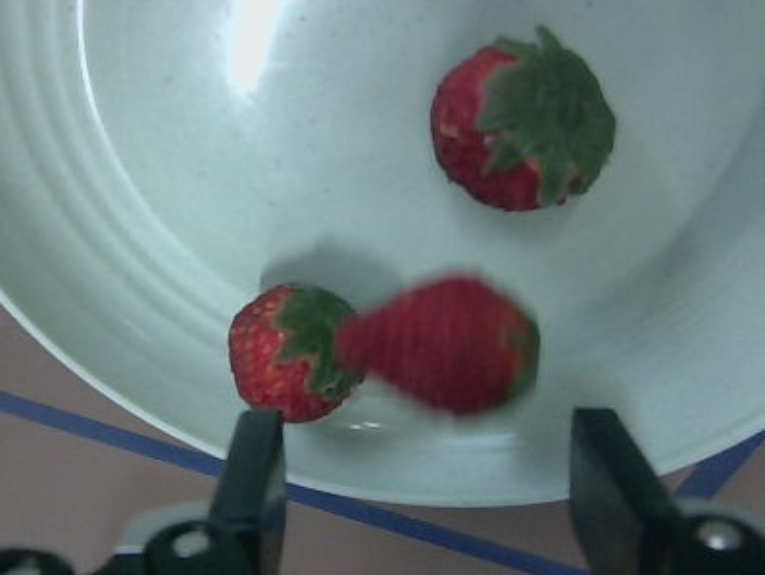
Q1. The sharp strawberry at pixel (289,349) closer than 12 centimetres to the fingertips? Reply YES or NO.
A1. YES

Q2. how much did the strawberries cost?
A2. Can't tell the price from a photo.

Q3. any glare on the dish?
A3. Yes, a bright reflection at upper left.

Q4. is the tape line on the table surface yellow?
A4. No, it's blue.

